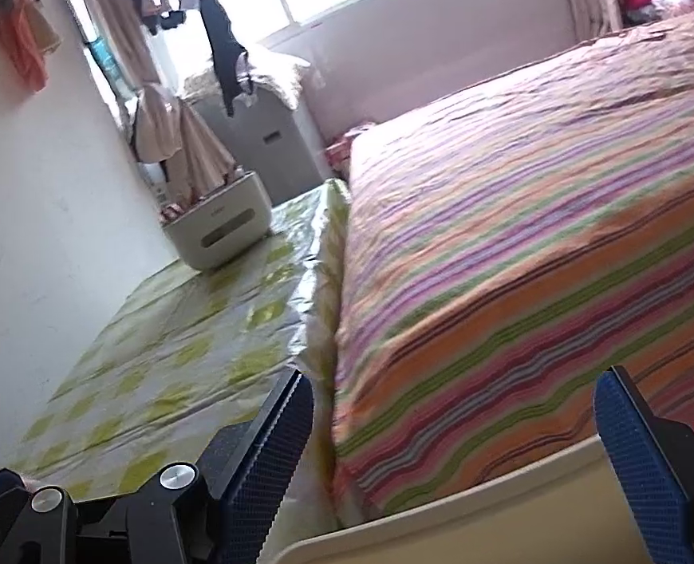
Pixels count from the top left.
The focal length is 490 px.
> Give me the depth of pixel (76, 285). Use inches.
approximately 47.9 inches
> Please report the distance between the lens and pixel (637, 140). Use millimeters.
approximately 469 millimeters
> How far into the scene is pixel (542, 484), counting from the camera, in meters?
approximately 0.201 meters
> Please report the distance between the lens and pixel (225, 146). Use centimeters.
approximately 218.3 centimeters
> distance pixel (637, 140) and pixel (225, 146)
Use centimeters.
approximately 199.0 centimeters
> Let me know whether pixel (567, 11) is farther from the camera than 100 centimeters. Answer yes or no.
yes
